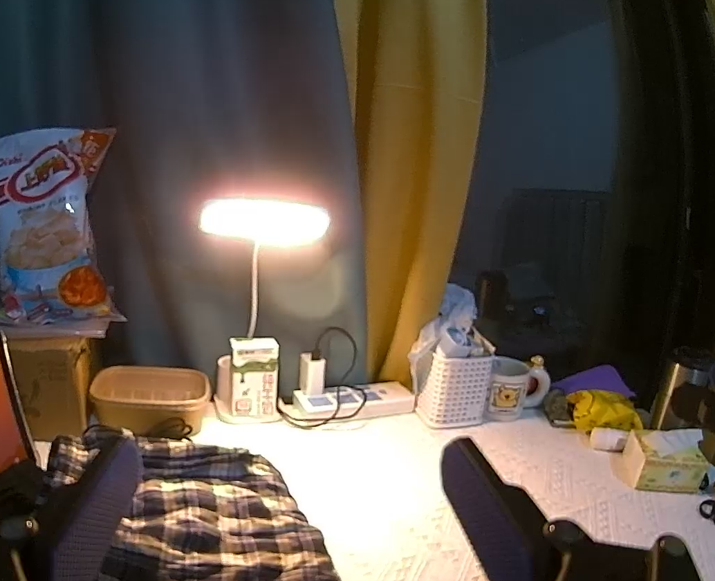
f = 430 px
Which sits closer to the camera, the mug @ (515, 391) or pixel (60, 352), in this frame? Going with pixel (60, 352).
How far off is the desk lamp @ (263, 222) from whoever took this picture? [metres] Roughly 0.490m from the viewpoint.
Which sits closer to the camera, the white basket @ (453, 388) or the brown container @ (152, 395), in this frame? Closer: the brown container
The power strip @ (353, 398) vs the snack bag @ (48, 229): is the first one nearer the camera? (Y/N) N
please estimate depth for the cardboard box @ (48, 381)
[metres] Looks like 0.404m.
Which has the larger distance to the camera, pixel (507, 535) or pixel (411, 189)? Farther: pixel (411, 189)
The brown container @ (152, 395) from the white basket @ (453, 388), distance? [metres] 0.429m or so.
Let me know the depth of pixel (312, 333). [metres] The camera is 0.638m from pixel (312, 333).
